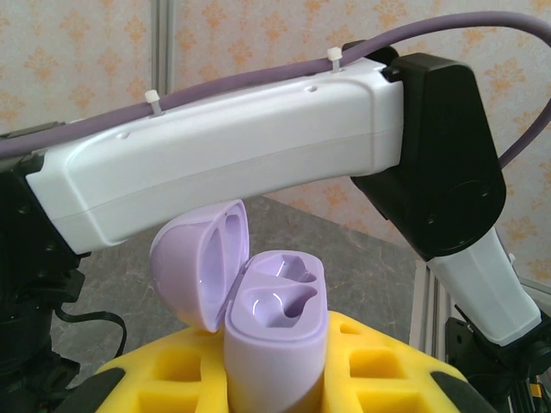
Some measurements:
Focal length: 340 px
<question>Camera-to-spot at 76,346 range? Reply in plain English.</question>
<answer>385mm from the camera.</answer>
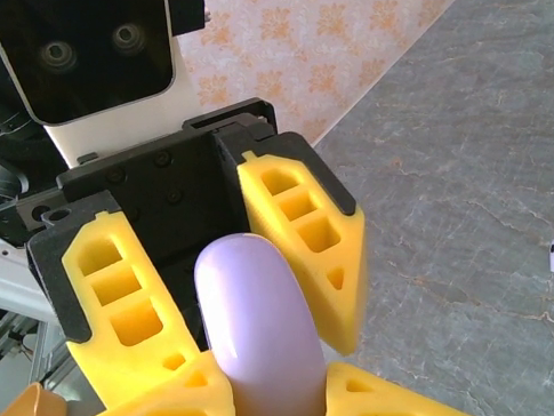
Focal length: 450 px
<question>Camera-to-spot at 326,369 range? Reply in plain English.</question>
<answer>84mm from the camera.</answer>
